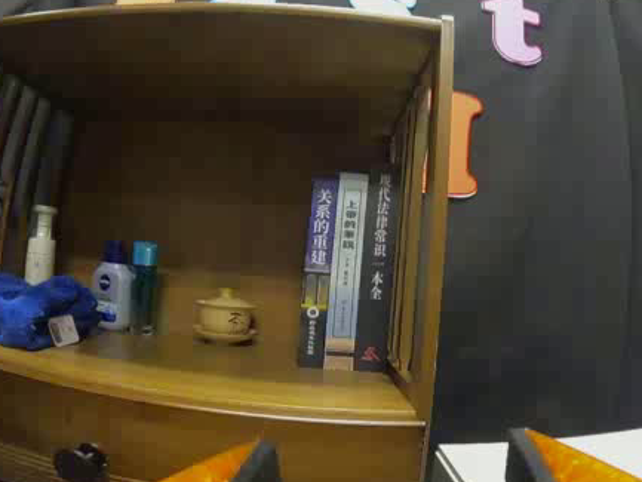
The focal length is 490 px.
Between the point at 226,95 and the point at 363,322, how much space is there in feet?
1.375

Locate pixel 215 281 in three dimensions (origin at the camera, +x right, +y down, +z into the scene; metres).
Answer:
(-0.175, 0.074, 0.787)

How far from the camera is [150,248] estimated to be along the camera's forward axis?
0.698m

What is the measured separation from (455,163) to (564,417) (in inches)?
31.40

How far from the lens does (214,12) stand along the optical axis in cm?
44.0

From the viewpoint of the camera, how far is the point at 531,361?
1.073 meters

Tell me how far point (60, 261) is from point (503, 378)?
1.008 meters

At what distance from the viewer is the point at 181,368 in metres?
0.489

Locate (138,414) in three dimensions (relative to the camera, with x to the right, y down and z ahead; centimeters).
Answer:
(-16.0, 16.6, 37.1)

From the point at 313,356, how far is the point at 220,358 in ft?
0.388

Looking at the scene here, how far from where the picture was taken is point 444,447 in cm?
64.2

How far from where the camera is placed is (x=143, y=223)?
798mm

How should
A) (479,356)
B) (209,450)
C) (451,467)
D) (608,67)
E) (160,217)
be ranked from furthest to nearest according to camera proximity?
(608,67)
(479,356)
(160,217)
(451,467)
(209,450)

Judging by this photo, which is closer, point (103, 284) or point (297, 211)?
point (103, 284)

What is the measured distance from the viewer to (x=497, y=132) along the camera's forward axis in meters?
1.159

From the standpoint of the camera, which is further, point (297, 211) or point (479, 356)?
point (479, 356)

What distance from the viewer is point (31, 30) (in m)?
0.453

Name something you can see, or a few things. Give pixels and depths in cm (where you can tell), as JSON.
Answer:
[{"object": "dark round knob", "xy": [79, 464], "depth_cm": 32.4}, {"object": "white pump bottle", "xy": [42, 243], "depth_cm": 68.2}, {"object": "small lidded pot", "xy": [226, 315], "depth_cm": 68.6}, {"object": "folded blue towel", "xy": [5, 306], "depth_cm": 43.9}, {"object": "countertop", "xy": [264, 368]}]
